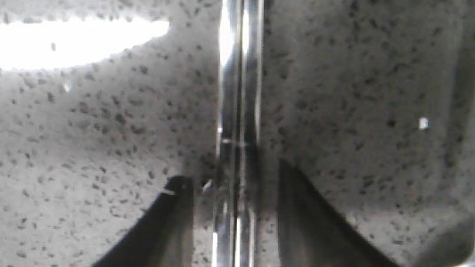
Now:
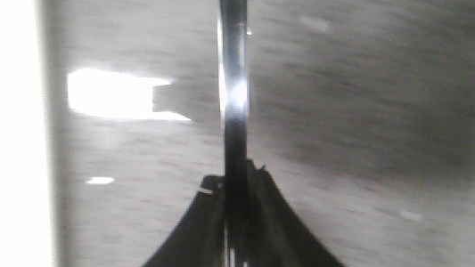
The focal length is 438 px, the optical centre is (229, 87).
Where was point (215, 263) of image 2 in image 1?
on the gripper
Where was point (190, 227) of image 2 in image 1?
on the gripper
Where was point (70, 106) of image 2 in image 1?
out of view
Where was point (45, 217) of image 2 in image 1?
out of view
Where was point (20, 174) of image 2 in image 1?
out of view
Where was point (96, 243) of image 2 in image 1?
[16, 231]
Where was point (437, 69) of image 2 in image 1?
out of view
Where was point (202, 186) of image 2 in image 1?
on the gripper
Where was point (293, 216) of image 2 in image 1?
on the gripper
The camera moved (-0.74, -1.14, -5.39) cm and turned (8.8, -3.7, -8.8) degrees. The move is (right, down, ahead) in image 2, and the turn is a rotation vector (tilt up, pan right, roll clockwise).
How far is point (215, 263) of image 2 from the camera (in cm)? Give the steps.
Match in image 1: it moves with the camera, so can't triangulate
Estimated depth ≈ 7.7 cm
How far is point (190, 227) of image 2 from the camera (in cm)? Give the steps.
Match in image 1: it moves with the camera, so can't triangulate
Estimated depth ≈ 8.6 cm
